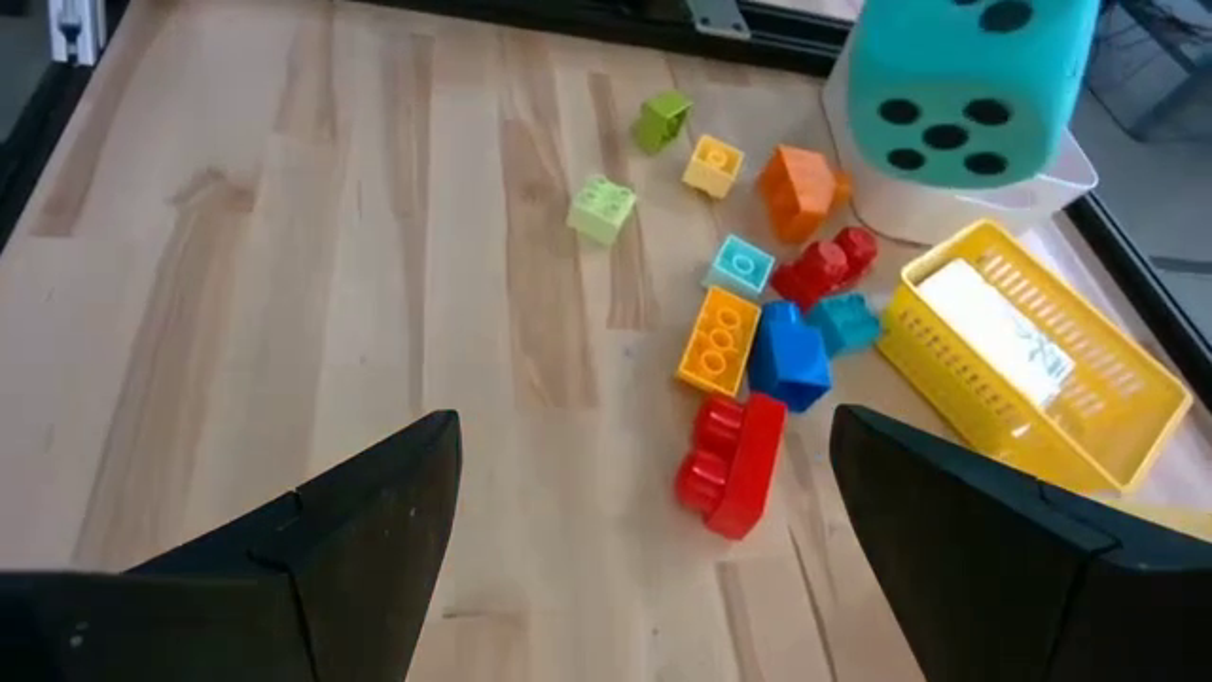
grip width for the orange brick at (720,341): 3.2 centimeters
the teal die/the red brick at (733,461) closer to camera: the teal die
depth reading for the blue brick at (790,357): 32.2 centimeters
